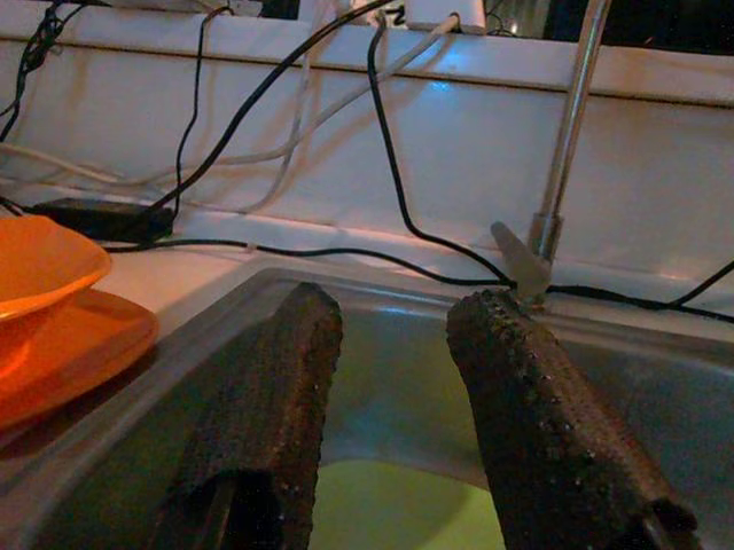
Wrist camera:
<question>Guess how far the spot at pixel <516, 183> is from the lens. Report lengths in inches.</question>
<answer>17</answer>
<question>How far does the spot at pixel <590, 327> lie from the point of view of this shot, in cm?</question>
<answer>39</answer>
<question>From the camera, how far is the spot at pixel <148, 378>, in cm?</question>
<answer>26</answer>
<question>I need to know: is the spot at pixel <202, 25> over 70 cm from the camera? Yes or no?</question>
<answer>No.</answer>
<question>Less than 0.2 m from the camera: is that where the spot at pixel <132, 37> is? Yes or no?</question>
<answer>No.</answer>
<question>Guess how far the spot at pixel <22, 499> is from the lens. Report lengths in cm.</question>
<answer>17</answer>
